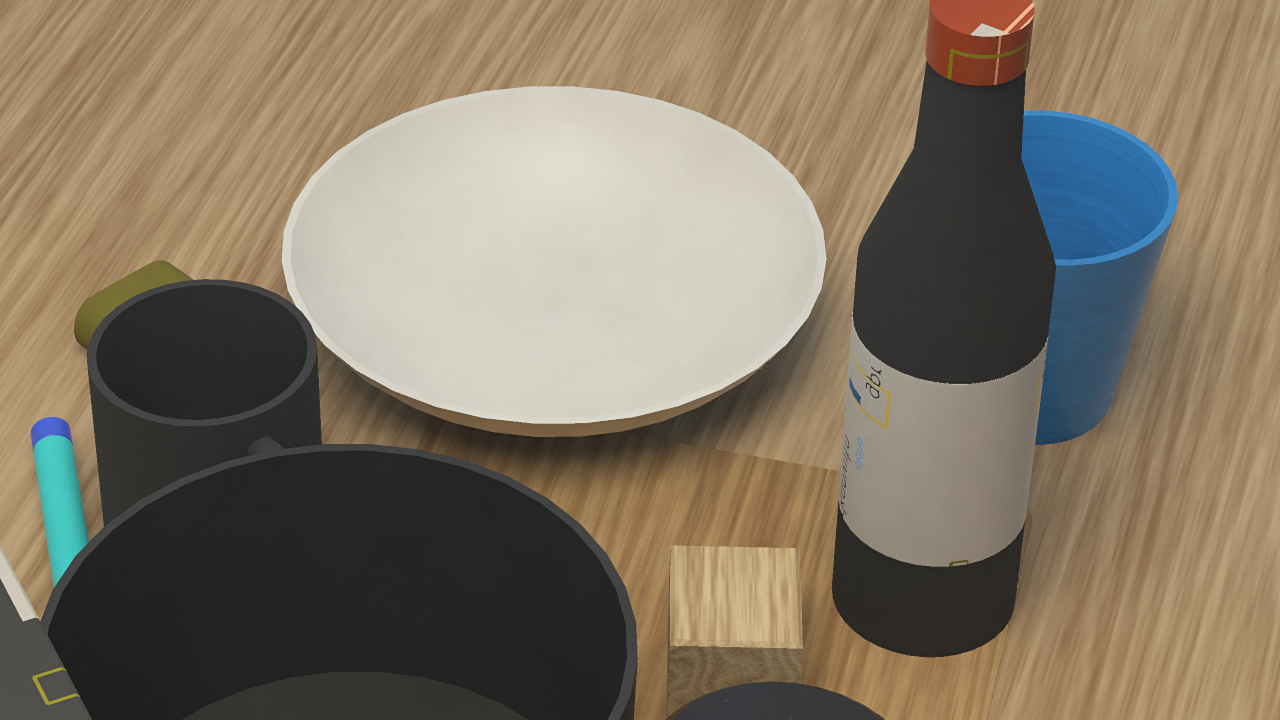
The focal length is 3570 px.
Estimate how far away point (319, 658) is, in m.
1.122
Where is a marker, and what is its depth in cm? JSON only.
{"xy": [59, 493], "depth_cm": 117.5}
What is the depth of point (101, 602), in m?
1.049
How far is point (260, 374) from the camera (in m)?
1.178
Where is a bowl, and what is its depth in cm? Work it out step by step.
Location: (554, 259)
Opposite edges: (282, 262), (825, 262)
Apparent span = 825 − 282 = 543 px
Physical span ≈ 18.7 cm
Distance = focal length × physical span / apparent span = 3570 × 18.7 / 543 = 122.9 cm
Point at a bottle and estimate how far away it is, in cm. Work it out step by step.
Location: (947, 355)
Opposite edges: (852, 318), (1047, 334)
Apparent span = √((1047 − 852)² + (334 − 318)²) = 196 px
Physical span ≈ 5.9 cm
Distance = focal length × physical span / apparent span = 3570 × 5.9 / 196 = 107.5 cm
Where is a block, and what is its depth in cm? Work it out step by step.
Location: (732, 619)
Opposite edges: (668, 631), (801, 631)
Apparent span = 801 − 668 = 133 px
Physical span ≈ 4.1 cm
Distance = focal length × physical span / apparent span = 3570 × 4.1 / 133 = 110.1 cm
